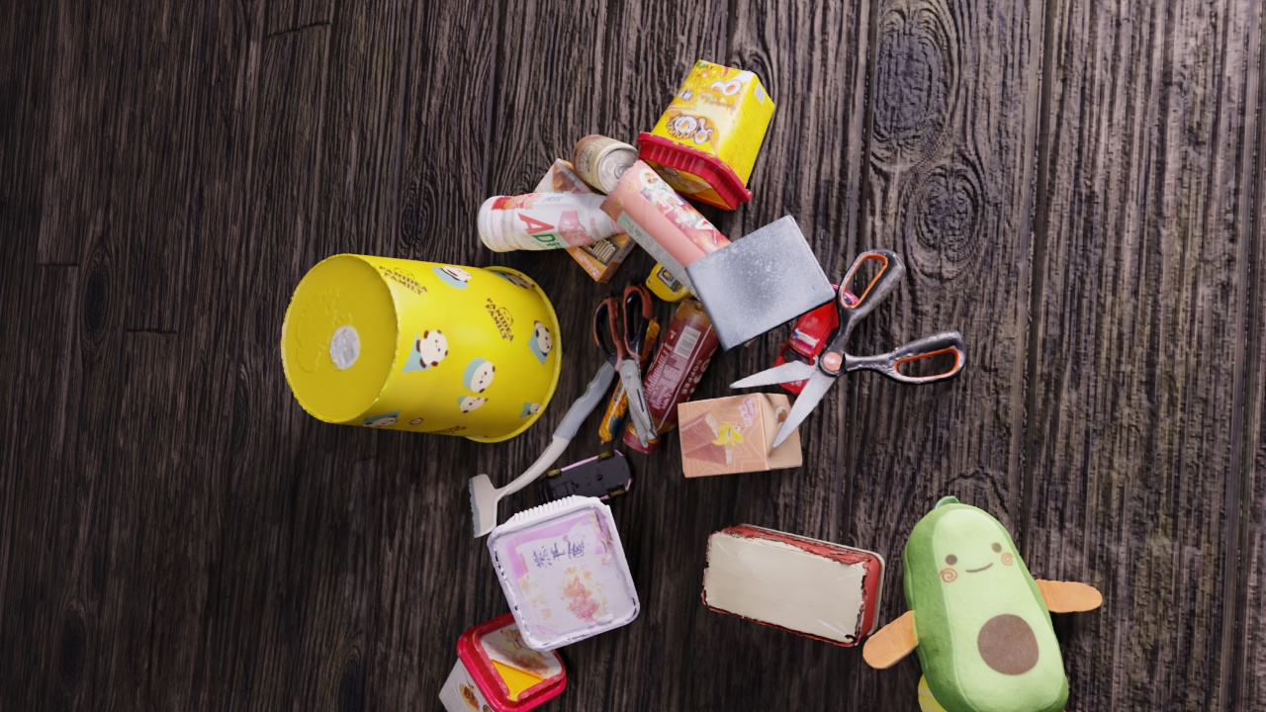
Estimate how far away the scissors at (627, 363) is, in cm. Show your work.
Edge pixels: (642, 286), (642, 445)
Real span across the line of sight ~ 17.7 cm
Span in the image = 445 - 286 = 159 px
Focal length ~ 910 px
Distance from the camera = focal length * real span / span in the image = 910 * 17.7 / 159 = 101.3 cm
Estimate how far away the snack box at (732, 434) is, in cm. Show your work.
Edge pixels: (680, 444), (799, 430)
Real span across the line of sight ~ 12.4 cm
Span in the image = sqrt((799 - 680)**2 + (444 - 430)**2) = 120 px
Distance from the camera = focal length * real span / span in the image = 910 * 12.4 / 120 = 94.0 cm
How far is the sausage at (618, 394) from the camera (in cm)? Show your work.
Edge pixels: (655, 319), (602, 444)
Real span across the line of sight ~ 15.9 cm
Span in the image = sqrt((655 - 602)**2 + (444 - 319)**2) = 136 px
Distance from the camera = focal length * real span / span in the image = 910 * 15.9 / 136 = 106.4 cm
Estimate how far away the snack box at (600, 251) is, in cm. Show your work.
Edge pixels: (544, 175), (618, 268)
Real span across the line of sight ~ 14.4 cm
Span in the image = sqrt((618 - 544)**2 + (268 - 175)**2) = 119 px
Distance from the camera = focal length * real span / span in the image = 910 * 14.4 / 119 = 110.1 cm
